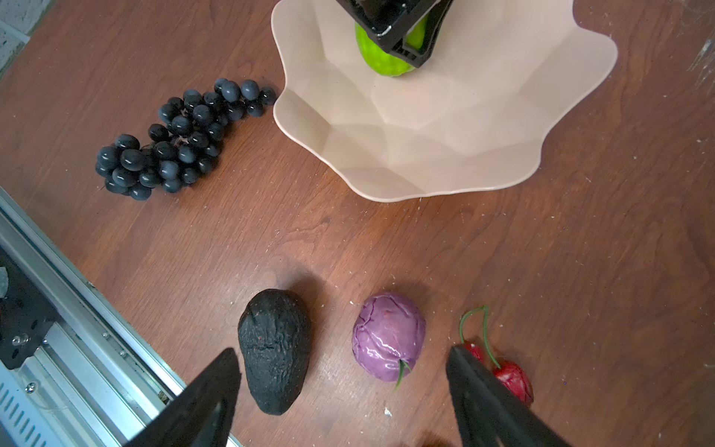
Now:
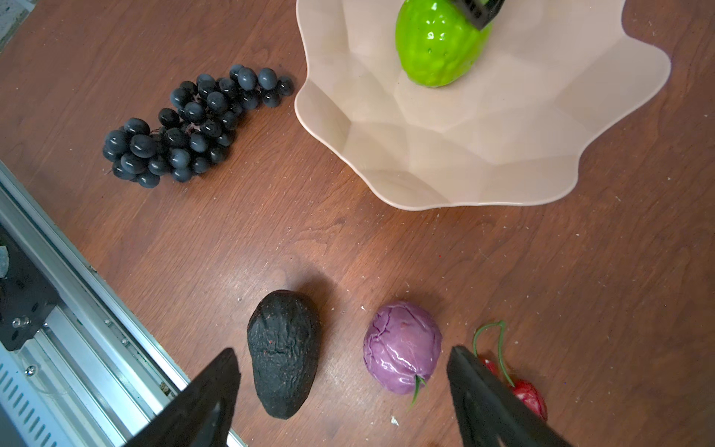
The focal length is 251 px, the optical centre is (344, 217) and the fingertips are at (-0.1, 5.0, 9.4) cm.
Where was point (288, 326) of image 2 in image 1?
[276, 321]
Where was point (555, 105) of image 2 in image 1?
[519, 95]
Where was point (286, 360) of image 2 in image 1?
[276, 355]
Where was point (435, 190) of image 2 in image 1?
[411, 183]
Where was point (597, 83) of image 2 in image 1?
[555, 72]
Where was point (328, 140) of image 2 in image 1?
[308, 143]
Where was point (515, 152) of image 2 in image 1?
[486, 142]
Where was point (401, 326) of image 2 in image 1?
[384, 314]
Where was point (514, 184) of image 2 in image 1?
[484, 170]
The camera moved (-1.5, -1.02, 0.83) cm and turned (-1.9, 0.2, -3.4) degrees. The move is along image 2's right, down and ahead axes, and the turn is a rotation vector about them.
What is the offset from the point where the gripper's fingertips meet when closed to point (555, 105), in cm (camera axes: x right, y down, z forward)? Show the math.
In image 1: (519, 95)
Lens distortion: small
Corrected for the turn = (519, 95) rotated by (1.9, -0.2, 3.4) degrees = (528, 96)
Parallax in x = 528 - 555 = -27 px
Pixels from centre = 528 - 344 = 184 px
Depth = (focal length · move right - pixels from centre · move ahead) / parallax = (251 · (-1.5) - 184 · 0.83) / (-27) = (-376.5 - 152.72) / (-27) = -529.22 / (-27) = 19.6 cm
Right of the camera ≈ 16.6 cm
Down from the camera ≈ -8.2 cm
From the fingertips = (right, down, depth) - fingertips = (16.6, -8.2, 19.6) - (-0.1, 5.0, 9.4) = (16.7, -13.2, 10.2) cm
Between the fingers? no
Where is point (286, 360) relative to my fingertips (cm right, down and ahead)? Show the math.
In image 1: (276, 355)
Lens distortion: small
Corrected for the turn = (276, 355) rotated by (1.9, -0.2, 3.4) degrees = (269, 340)
Parallax in y = 340 - 360 = -20 px
Pixels from centre = 340 - 217 = 123 px
Depth = (focal length · move down - pixels from centre · move ahead) / parallax = (251 · (-1.02) - 123 · 0.83) / (-20) = (-256.02 - 102.09) / (-20) = -358.11 / (-20) = 17.9 cm
Right of the camera ≈ -4.1 cm
Down from the camera ≈ 9.5 cm
From the fingertips = (right, down, depth) - fingertips = (-4.1, 9.5, 17.9) - (-0.1, 5.0, 9.4) = (-4.0, 4.5, 8.5) cm
Between the fingers? no
